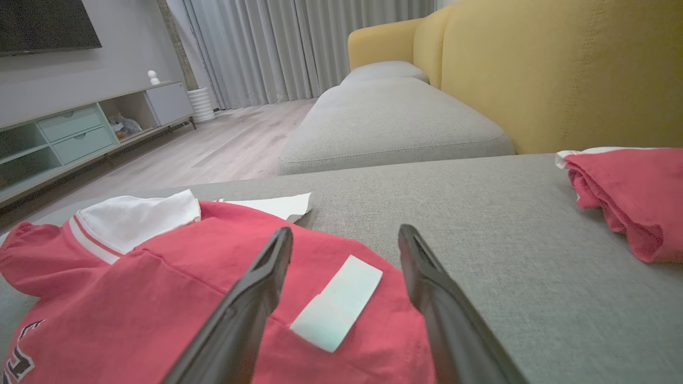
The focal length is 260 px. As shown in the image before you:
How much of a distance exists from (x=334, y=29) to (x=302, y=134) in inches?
124.57

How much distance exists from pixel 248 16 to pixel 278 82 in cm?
81.4

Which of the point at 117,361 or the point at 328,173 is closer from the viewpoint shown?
the point at 117,361

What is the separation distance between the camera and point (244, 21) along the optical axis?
3.220 metres

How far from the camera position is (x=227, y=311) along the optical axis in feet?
0.229

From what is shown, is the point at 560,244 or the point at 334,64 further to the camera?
the point at 334,64

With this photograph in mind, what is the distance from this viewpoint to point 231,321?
2.65 inches

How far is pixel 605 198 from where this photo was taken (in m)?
0.215

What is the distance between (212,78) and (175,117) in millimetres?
1398

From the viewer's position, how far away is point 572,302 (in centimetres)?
16.8

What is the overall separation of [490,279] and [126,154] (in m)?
3.074

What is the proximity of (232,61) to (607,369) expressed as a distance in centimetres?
427.6

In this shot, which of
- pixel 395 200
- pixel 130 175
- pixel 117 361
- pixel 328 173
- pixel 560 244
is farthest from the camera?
pixel 130 175

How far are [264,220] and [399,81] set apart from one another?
46.71 inches

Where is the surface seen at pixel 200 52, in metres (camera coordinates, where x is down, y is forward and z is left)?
(-2.173, 3.455, 1.898)

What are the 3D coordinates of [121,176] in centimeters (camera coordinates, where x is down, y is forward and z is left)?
(-27.0, 184.6, 157.9)

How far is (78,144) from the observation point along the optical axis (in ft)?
5.664

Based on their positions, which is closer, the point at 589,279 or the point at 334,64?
the point at 589,279

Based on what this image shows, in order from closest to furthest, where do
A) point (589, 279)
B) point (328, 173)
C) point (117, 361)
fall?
1. point (117, 361)
2. point (589, 279)
3. point (328, 173)

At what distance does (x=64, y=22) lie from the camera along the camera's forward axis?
1.821 m

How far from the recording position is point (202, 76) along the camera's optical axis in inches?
138.47

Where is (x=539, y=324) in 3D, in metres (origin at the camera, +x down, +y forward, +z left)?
(0.069, 0.160, -0.123)

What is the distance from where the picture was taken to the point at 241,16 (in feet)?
10.484
